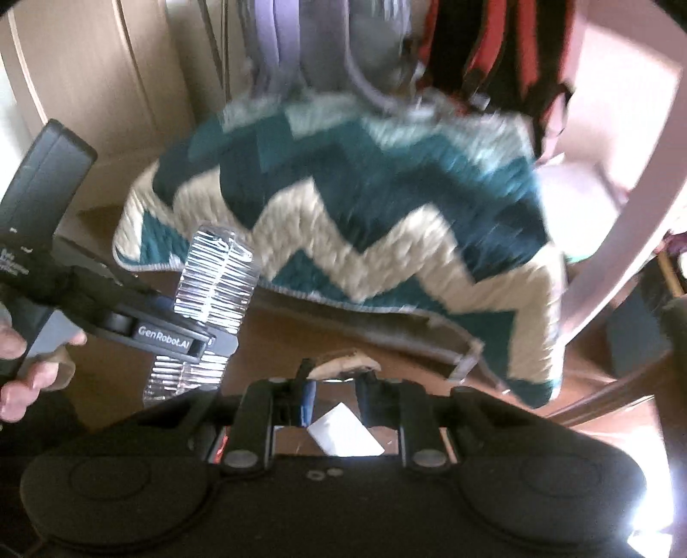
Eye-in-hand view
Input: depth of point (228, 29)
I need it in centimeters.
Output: approximately 54.3 centimeters
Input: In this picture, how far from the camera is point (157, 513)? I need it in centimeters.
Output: approximately 3.7 centimeters
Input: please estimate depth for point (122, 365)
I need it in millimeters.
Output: approximately 640 millimeters
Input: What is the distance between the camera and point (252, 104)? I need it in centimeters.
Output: approximately 52.0 centimeters
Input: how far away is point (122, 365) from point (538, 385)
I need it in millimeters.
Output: approximately 862 millimeters
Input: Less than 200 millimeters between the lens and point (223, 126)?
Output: no
